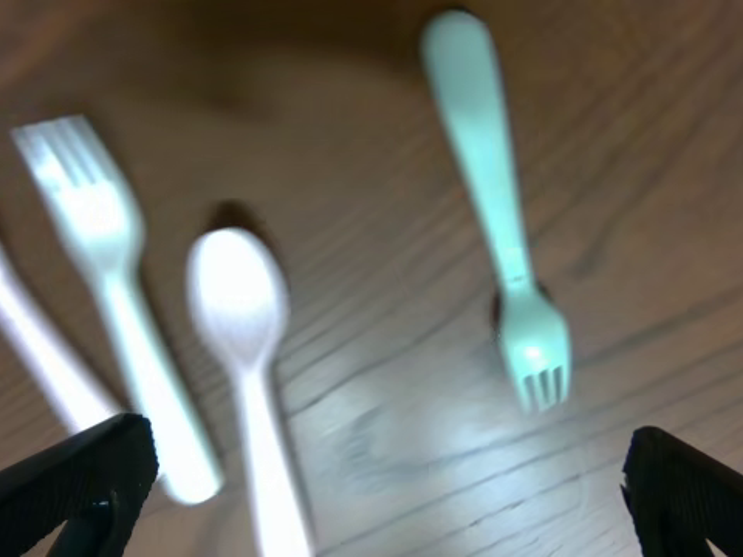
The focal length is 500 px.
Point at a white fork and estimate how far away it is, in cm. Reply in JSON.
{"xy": [82, 184], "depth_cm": 18.2}
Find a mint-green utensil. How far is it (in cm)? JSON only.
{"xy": [460, 54], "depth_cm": 17.3}
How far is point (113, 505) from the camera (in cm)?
8.4
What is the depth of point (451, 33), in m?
0.172
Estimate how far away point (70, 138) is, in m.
0.178
